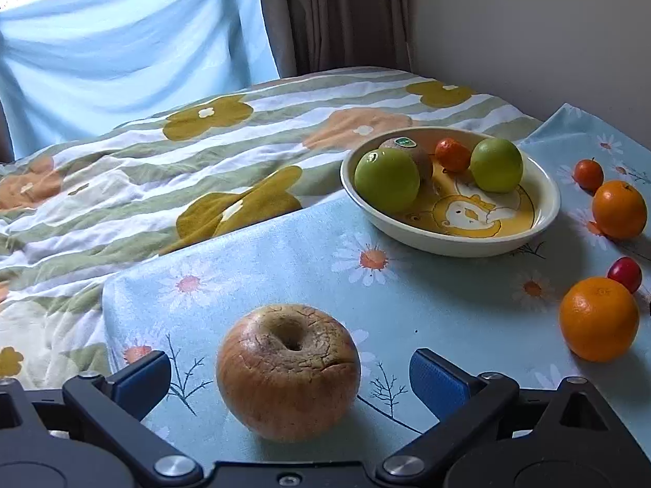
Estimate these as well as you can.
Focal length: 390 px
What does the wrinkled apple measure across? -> 68 mm
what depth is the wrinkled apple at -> 165 mm
